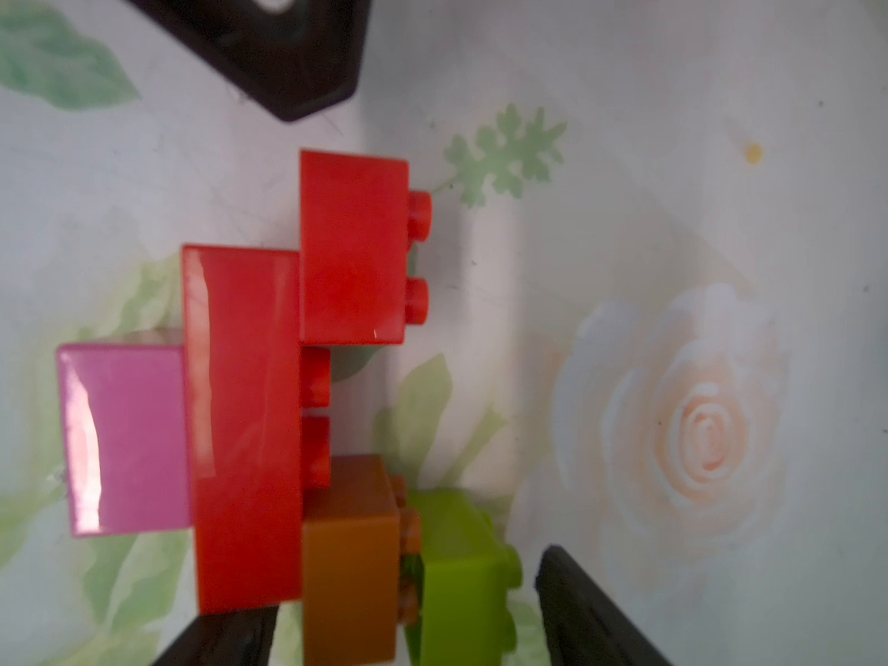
Q1. In the gripper's frame, what is the left/right and up/down move toward the glossy magenta-pink square brick?
A1. Left by 4.9 centimeters, up by 4.2 centimeters

